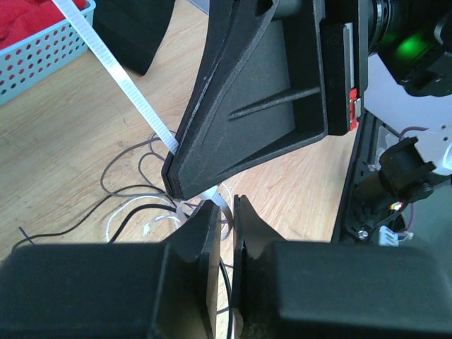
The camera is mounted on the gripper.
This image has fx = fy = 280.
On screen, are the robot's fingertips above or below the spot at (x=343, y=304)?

above

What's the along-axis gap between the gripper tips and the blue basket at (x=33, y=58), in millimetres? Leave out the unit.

253

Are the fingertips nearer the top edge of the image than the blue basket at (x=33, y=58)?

no

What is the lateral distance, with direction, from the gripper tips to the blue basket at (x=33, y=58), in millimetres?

left by 241

